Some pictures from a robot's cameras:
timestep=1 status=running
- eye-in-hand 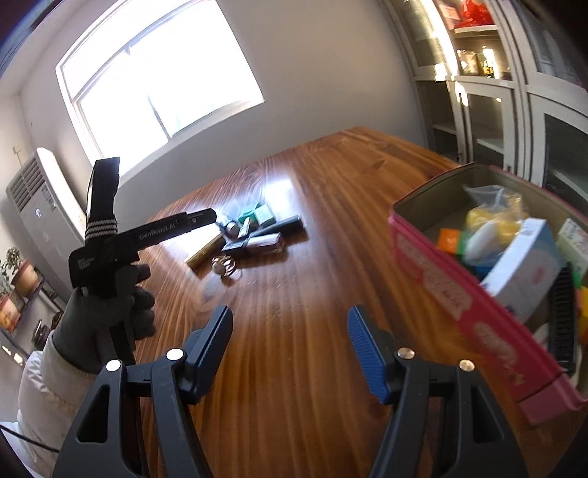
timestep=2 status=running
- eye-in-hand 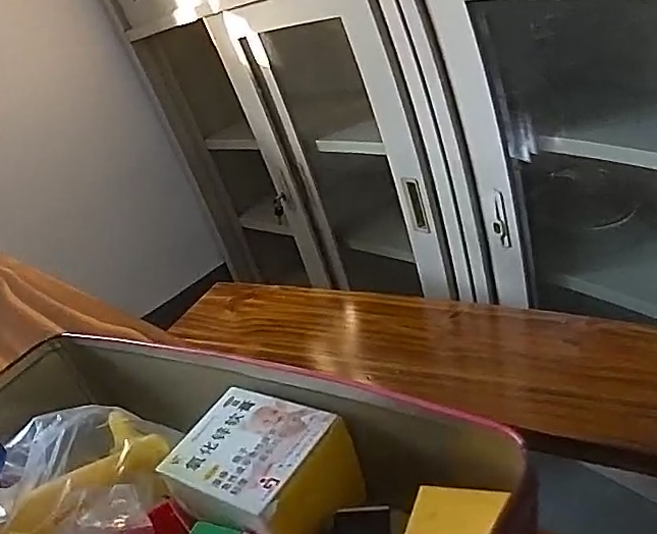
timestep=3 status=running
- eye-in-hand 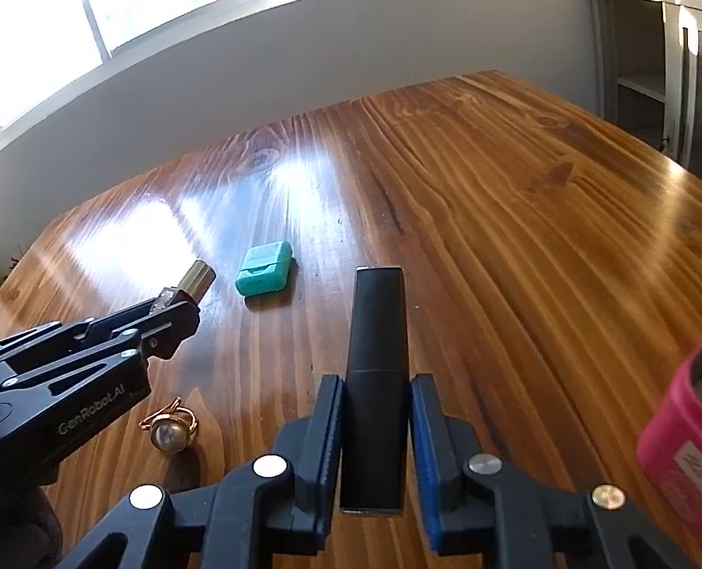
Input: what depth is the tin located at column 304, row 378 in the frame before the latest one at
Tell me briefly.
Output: Estimated at 212 millimetres.
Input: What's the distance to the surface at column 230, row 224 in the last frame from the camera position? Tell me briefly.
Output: The camera is 425 millimetres from the surface at column 230, row 224 in the last frame.
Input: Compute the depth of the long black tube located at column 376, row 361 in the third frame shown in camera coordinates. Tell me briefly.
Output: It's 117 millimetres away.
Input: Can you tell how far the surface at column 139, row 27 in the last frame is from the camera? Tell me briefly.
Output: It's 1022 millimetres away.
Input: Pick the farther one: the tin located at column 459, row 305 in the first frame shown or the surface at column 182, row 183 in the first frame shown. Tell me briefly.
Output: The surface at column 182, row 183 in the first frame shown is the farther one.
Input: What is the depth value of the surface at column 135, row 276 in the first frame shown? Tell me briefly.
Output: Somewhere near 183 millimetres.
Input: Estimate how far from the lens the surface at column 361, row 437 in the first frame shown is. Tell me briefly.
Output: About 110 millimetres.
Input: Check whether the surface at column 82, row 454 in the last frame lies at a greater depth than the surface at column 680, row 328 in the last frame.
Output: yes
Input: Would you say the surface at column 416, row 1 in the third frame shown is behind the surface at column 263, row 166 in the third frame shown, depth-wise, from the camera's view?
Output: yes
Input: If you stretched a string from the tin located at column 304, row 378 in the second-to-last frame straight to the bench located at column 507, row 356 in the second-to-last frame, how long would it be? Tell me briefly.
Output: It comes to 616 millimetres.
